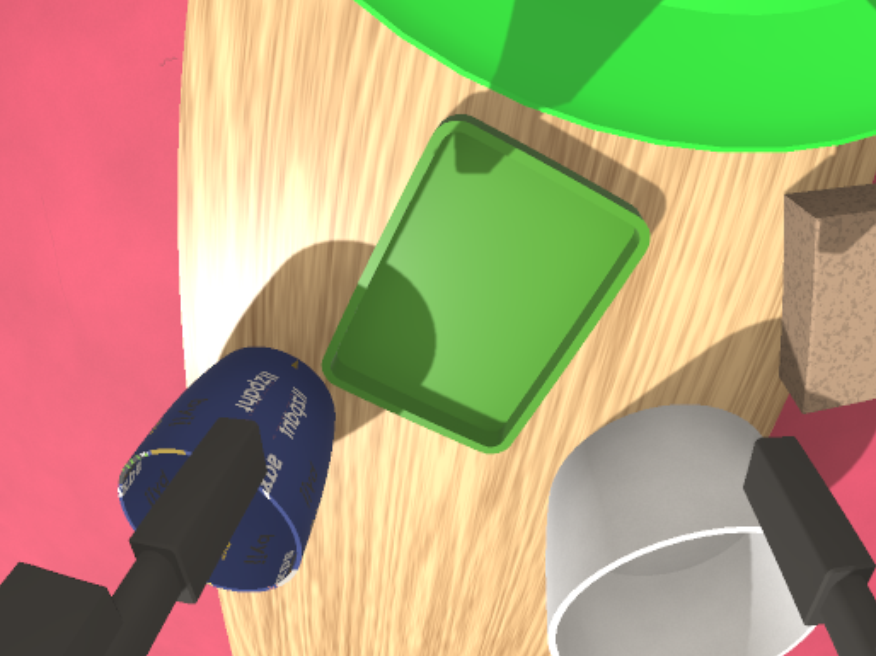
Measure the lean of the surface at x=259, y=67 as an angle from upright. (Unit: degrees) 90°.
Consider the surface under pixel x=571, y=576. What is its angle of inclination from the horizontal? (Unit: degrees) 90°.
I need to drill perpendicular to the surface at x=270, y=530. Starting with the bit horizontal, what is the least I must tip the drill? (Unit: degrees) 2°.
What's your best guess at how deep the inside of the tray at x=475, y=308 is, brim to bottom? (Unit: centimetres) 0.8 cm.
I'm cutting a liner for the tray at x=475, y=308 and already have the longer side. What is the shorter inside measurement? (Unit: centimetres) 5.8 cm.
